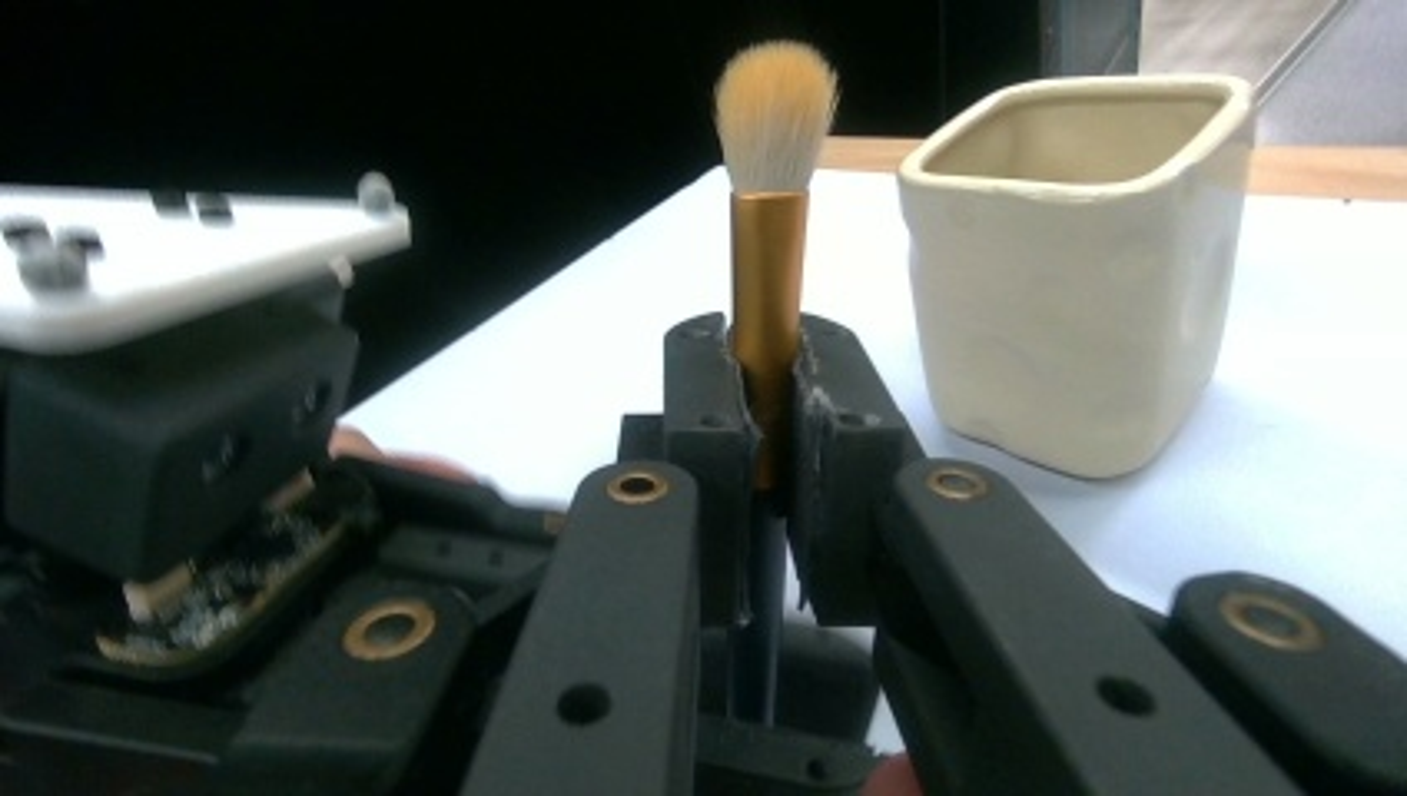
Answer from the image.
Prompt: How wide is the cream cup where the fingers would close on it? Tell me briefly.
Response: The width of the cream cup is 10 cm.

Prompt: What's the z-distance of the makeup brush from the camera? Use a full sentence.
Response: From the look of it, the makeup brush is 10 cm from the camera.

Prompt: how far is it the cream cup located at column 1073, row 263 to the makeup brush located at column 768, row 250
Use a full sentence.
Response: The cream cup and the makeup brush sit about 13 cm from each other.

